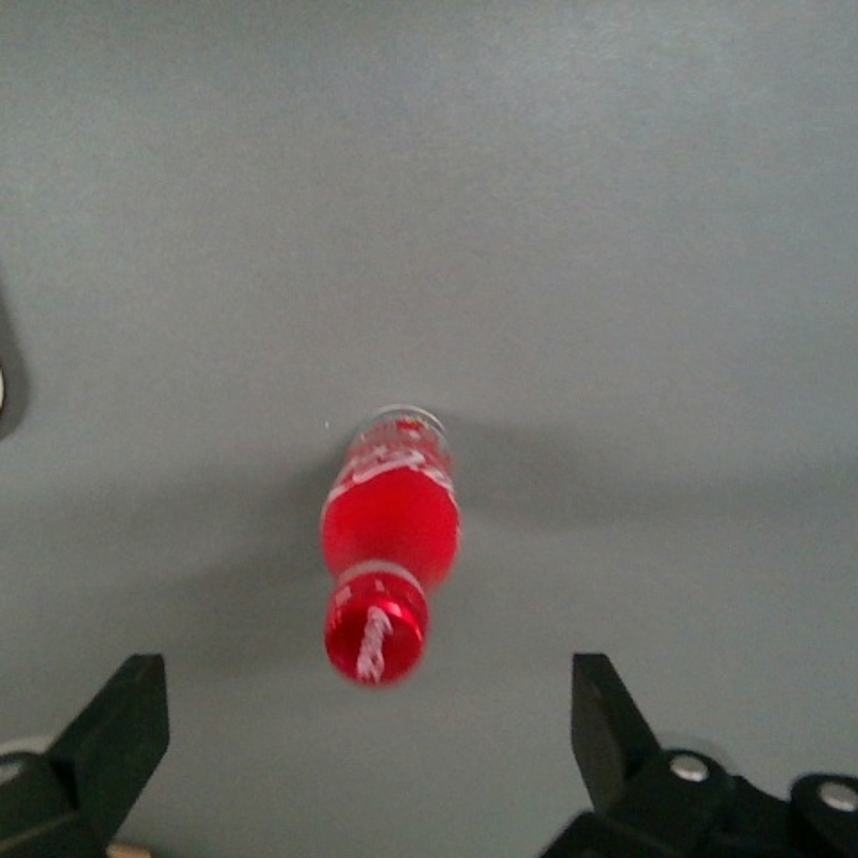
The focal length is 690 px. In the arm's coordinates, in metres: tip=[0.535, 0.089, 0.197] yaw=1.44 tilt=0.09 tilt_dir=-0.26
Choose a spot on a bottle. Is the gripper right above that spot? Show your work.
Bottle: at (390, 526)
Where the gripper would land: (364, 647)
Error right in the image ≈ 0.005 m
Error up in the image ≈ 0.012 m
Image right, in the arm's axes = (cos(yaw), sin(yaw)) = (cos(1.44), sin(1.44)) = (0.130, 0.991)
Image up, in the arm's axes = (-sin(yaw), cos(yaw)) = (-0.991, 0.130)
Move = error right × image right + error up × image up = 0.005 × (0.130, 0.991) + 0.012 × (-0.991, 0.130) = (-0.011, 0.007) m
New position = tip + move = (0.535, 0.089) + (-0.011, 0.007) = (0.524, 0.096) m
Distance to move = √((-0.011)² + 0.007²) = 0.013 m
Lined up (within 0.02 m)? 0.013 < 0.02, so yes
